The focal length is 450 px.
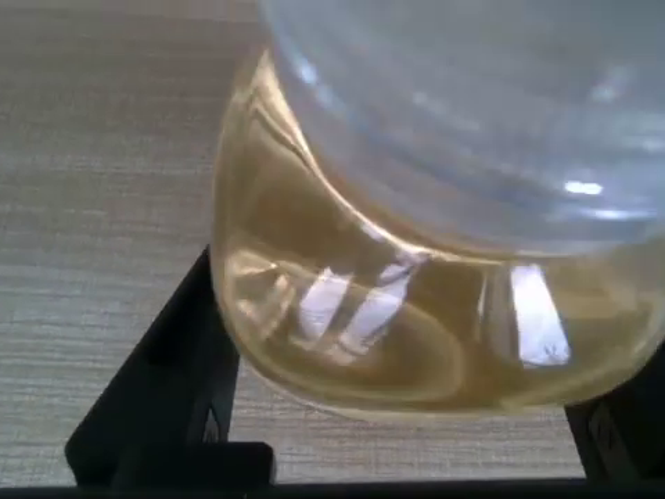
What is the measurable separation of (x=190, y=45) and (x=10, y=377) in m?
0.20

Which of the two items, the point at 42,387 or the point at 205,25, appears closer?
the point at 42,387

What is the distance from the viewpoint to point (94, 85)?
0.822 feet

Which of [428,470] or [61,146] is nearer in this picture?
[428,470]

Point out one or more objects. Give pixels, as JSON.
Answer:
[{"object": "bottle", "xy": [457, 277]}]

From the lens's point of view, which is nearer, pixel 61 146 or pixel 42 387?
pixel 42 387

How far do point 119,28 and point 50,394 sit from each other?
208 mm

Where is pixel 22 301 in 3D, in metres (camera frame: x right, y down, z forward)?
(-0.135, 0.023, 0.199)

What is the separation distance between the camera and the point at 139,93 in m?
0.25

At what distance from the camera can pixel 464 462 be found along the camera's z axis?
0.18 m

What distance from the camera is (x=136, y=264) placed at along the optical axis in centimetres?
21.0

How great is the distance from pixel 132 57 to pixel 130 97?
0.03 meters

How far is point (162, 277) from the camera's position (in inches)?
8.20

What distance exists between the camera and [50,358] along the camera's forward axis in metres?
0.19

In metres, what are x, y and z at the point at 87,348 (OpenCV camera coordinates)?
(-0.103, 0.042, 0.193)

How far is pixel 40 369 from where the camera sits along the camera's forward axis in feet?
0.62

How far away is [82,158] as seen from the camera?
0.23 m

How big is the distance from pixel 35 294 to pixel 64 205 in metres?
0.04
